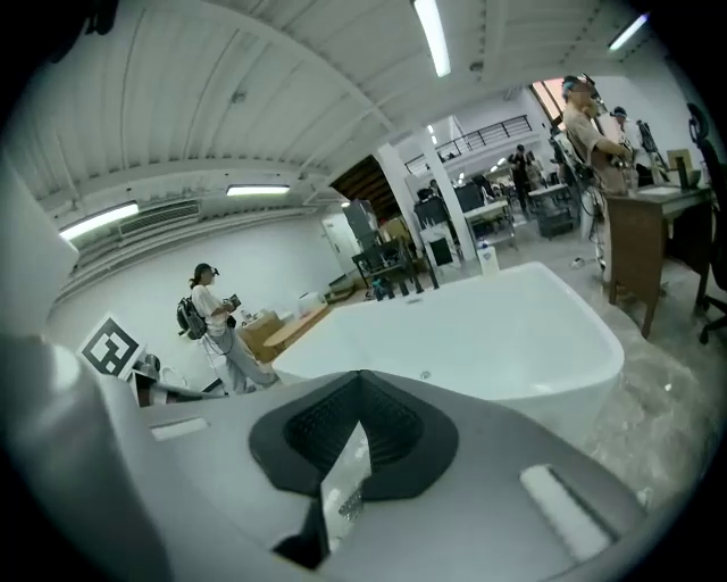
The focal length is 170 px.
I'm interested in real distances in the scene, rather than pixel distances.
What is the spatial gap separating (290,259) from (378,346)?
3548 mm

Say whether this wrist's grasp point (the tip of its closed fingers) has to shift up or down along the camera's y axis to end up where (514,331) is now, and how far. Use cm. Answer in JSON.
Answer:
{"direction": "down", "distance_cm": 15.1}

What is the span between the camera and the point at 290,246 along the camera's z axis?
4.037 meters

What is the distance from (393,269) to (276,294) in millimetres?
2547

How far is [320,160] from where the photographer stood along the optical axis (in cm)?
282.4

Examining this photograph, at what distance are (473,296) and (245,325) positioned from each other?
9.905 feet

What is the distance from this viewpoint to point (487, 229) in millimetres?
2643

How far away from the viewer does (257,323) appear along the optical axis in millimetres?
2442

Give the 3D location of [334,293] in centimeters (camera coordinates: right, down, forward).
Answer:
(-70.2, 13.8, 426.5)

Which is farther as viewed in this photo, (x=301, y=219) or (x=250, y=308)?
(x=301, y=219)

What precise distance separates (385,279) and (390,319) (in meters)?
2.008

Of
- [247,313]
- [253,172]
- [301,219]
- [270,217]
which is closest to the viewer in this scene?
[253,172]

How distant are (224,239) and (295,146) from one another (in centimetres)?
217.0

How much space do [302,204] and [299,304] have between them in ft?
8.022

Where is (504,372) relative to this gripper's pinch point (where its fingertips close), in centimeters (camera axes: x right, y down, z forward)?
(69.7, 35.5, 54.1)

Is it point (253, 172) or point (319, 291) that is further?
point (319, 291)

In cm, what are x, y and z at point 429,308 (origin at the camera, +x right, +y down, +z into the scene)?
(38.3, 11.6, 94.1)

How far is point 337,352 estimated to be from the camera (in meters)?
1.245

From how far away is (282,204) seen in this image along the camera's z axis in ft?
12.103

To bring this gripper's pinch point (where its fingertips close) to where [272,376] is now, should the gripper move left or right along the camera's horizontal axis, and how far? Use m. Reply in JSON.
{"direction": "left", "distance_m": 1.086}

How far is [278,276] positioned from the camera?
3654 millimetres

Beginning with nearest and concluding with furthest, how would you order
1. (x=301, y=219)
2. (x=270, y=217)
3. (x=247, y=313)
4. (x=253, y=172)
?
(x=253, y=172) → (x=247, y=313) → (x=270, y=217) → (x=301, y=219)

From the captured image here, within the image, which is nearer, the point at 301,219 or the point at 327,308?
the point at 327,308

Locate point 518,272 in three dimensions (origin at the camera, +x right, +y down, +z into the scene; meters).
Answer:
(0.761, -0.079, 0.672)

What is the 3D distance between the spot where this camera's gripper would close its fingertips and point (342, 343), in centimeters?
125.7

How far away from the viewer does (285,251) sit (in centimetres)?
390.2

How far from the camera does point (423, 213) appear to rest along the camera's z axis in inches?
117.40
